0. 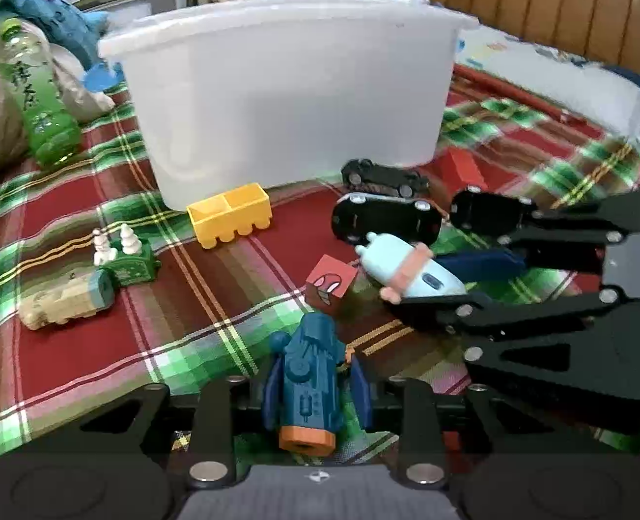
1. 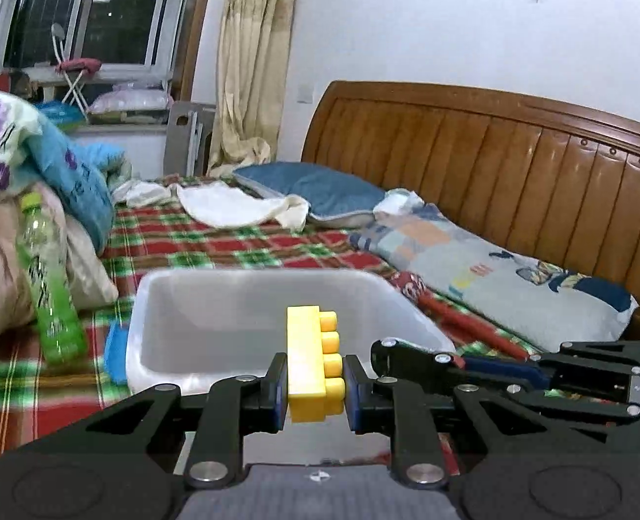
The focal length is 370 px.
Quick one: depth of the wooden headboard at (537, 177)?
About 906 mm.
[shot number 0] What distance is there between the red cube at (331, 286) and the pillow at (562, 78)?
Roughly 653 mm in a straight line.
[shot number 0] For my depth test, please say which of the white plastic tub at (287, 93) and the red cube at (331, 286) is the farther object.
That's the white plastic tub.
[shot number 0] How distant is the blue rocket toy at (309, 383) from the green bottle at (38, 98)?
approx 414 mm
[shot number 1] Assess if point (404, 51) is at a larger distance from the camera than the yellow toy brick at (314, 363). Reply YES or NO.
YES
